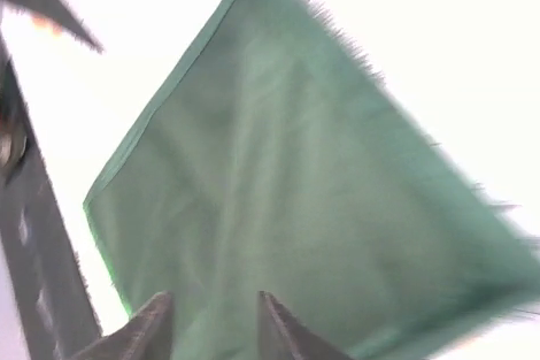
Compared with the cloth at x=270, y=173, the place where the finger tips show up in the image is lower.
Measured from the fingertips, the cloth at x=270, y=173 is 13 cm away.
